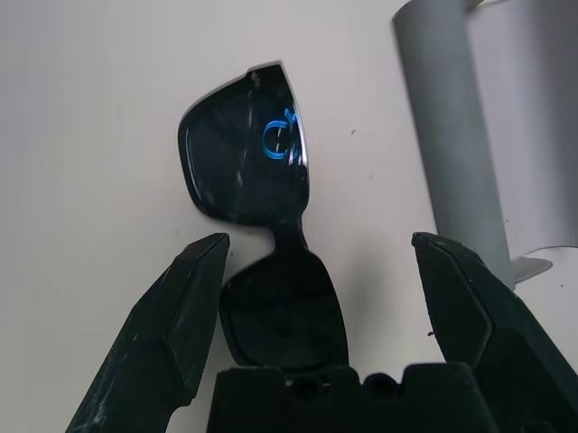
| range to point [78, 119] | 140 mm |
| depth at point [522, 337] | 74 mm |
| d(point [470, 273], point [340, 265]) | 92 mm |
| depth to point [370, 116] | 183 mm |
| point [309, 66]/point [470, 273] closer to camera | Point [470, 273] |
